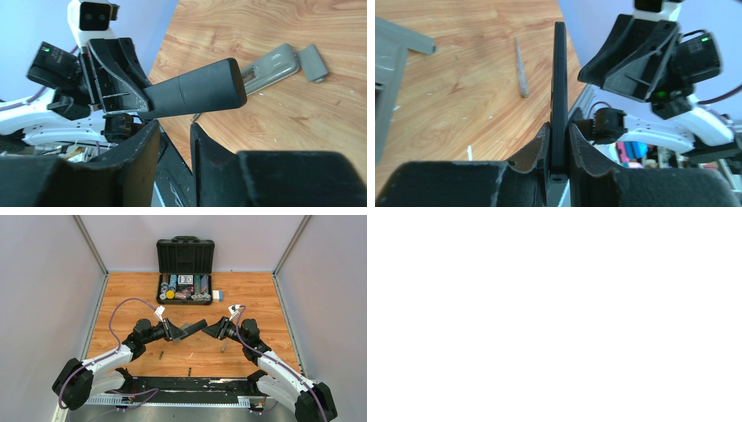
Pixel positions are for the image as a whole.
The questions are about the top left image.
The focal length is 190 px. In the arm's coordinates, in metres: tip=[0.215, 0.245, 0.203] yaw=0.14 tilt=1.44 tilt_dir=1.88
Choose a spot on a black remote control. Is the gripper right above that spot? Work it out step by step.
Black remote control: at (194, 93)
Spot straight below the gripper: (290, 153)
Gap right in the image ≈ 0.012 m (measured parallel to the ground, though from here the point appears left of the landing spot)
Gap up in the image ≈ 0.029 m
Image right, in the arm's axes = (cos(yaw), sin(yaw)) = (cos(0.14), sin(0.14)) = (0.990, 0.140)
Image up, in the arm's axes = (-sin(yaw), cos(yaw)) = (-0.140, 0.990)
Move = gap right × image right + gap up × image up = 0.012 × (0.990, 0.140) + 0.029 × (-0.140, 0.990) = (0.008, 0.030) m
Goal = tip + move = (0.215, 0.245) + (0.008, 0.030) = (0.223, 0.275) m
Distance to move = √(0.008² + 0.030²) = 0.031 m
Lined up (within 0.02 m)? 0.031 ≥ 0.02, so no
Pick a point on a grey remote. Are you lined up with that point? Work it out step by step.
Grey remote: at (270, 69)
Spot straight below the gripper: (290, 153)
Gap right in the image ≈ 0.016 m (measured parallel to the ground, though from here the point appears left of the landing spot)
Gap up in the image ≈ 0.120 m
Image right, in the arm's axes = (cos(yaw), sin(yaw)) = (cos(0.14), sin(0.14)) = (0.990, 0.140)
Image up, in the arm's axes = (-sin(yaw), cos(yaw)) = (-0.140, 0.990)
Move = gap right × image right + gap up × image up = 0.016 × (0.990, 0.140) + 0.120 × (-0.140, 0.990) = (-0.001, 0.121) m
Goal = tip + move = (0.215, 0.245) + (-0.001, 0.121) = (0.214, 0.366) m
Distance to move = √((-0.001)² + 0.121²) = 0.121 m
Lined up (within 0.02 m)? 0.121 ≥ 0.02, so no
